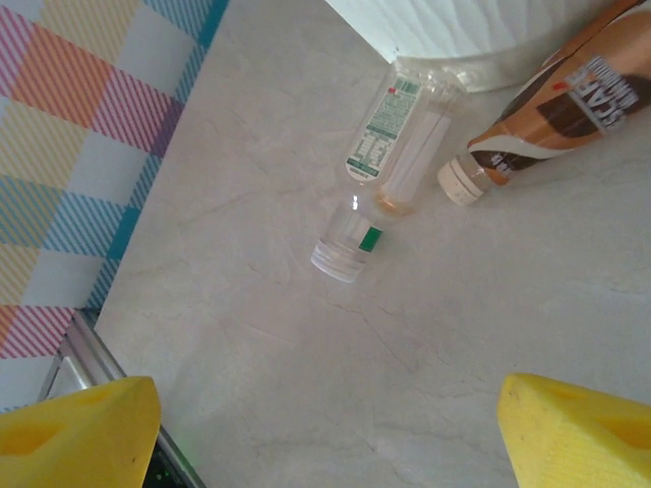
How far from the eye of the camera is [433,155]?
0.994ft

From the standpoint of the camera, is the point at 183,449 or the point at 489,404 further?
the point at 183,449

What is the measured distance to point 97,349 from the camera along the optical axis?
55.0cm

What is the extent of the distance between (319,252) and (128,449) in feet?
0.766

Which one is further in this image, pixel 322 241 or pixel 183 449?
pixel 183 449

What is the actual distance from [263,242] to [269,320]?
3.09 inches

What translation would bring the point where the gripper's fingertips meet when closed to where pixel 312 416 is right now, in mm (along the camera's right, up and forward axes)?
(-8, -110, 244)

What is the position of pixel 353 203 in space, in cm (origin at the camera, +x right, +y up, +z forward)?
(2.5, 3.2, 31.2)

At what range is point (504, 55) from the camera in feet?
0.831

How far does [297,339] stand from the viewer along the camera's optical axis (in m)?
0.360

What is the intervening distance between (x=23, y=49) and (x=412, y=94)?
43.9 centimetres

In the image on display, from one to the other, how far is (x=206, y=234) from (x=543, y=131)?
13.72 inches

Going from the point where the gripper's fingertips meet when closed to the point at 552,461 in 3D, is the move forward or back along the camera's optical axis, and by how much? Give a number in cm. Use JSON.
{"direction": "back", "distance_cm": 2.0}

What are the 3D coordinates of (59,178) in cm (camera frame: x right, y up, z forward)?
(-33.9, 8.7, 51.5)

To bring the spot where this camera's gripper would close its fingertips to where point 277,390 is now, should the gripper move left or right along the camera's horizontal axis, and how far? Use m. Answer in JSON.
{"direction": "left", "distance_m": 0.041}

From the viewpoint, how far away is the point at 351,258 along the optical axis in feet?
0.982

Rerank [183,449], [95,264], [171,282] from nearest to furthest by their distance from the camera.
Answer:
1. [183,449]
2. [171,282]
3. [95,264]

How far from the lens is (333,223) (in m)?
0.309

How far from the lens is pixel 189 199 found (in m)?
0.487

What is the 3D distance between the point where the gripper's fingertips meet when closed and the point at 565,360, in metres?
0.214

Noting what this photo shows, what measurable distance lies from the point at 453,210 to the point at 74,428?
0.911ft

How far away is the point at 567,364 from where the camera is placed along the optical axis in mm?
242

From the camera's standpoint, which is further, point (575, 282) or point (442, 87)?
point (442, 87)

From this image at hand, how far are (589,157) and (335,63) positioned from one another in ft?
0.793

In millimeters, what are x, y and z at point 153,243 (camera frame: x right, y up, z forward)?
(-217, 2, 516)

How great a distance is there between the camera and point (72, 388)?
1.860ft

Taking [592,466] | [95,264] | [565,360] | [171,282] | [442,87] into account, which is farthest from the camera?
[95,264]
